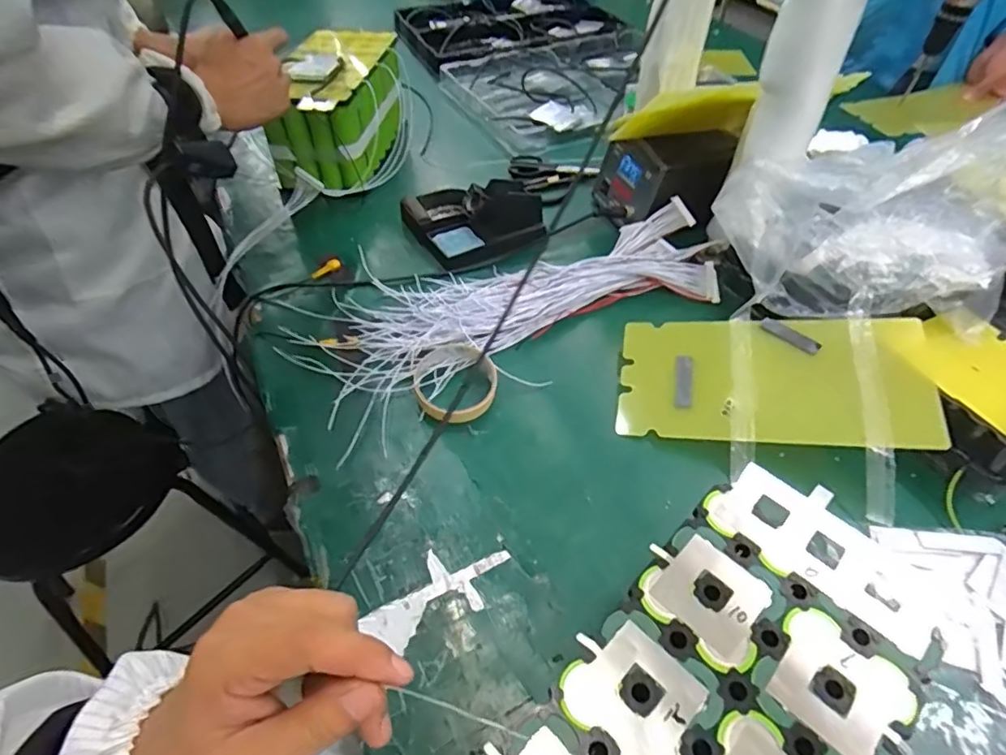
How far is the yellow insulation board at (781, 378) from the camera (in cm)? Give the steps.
Endpoints: (619, 386), (935, 386)
Actual size ≈ 30.5 cm
Size in pixels = 935 − 619 = 316 px
Focal length ≈ 570 px
Distance = focal length × actual size / size in pixels = 570 × 30.5 / 316 = 55.0 cm
